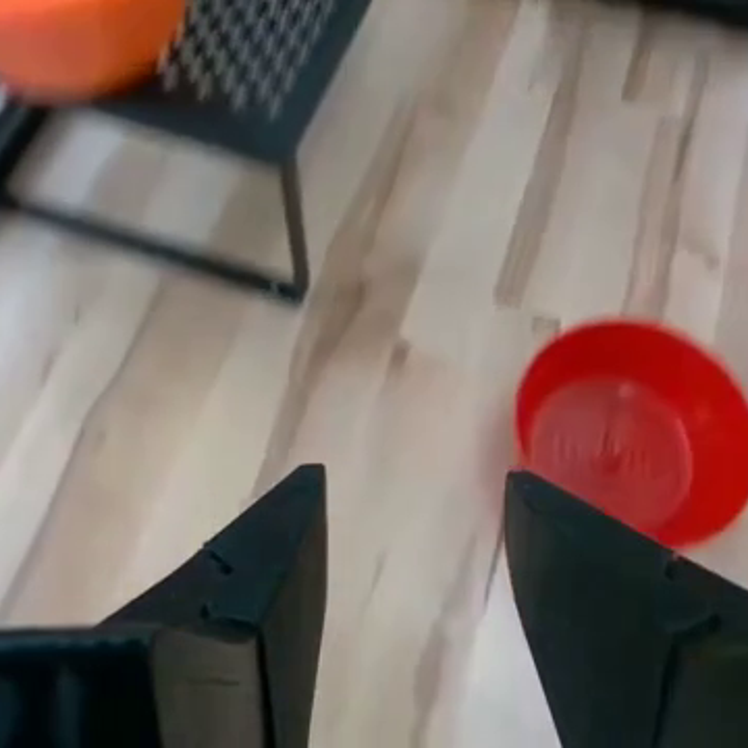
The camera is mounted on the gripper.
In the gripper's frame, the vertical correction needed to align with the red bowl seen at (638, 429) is 0.09 meters down.
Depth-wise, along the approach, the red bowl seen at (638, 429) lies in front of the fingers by 0.24 meters.
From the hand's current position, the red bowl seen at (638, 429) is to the right.
